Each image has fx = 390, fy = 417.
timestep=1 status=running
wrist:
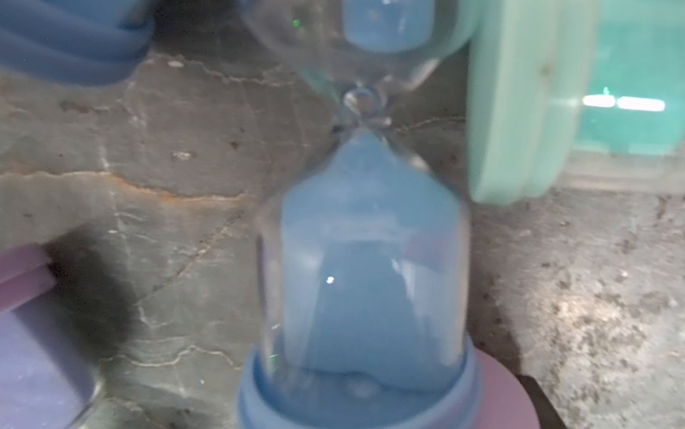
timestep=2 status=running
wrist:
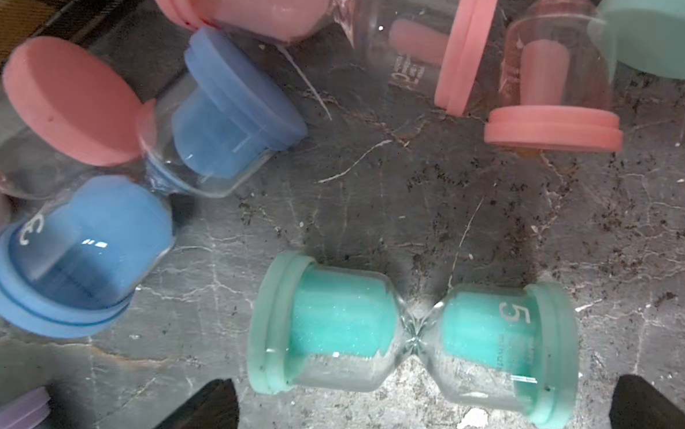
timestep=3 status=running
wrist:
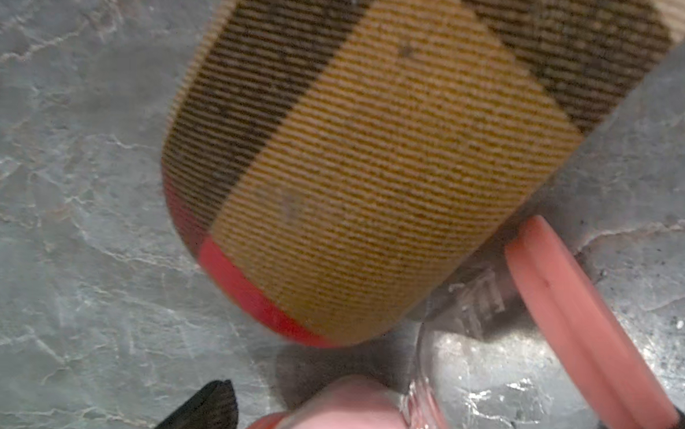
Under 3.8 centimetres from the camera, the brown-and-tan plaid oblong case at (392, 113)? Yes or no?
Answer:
No.
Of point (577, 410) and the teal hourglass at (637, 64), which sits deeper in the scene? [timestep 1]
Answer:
point (577, 410)
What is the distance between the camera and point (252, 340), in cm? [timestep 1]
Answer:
10.7
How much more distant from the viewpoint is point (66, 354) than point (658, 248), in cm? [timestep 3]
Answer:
6.4
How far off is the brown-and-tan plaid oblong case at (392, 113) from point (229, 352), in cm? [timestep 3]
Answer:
9.7
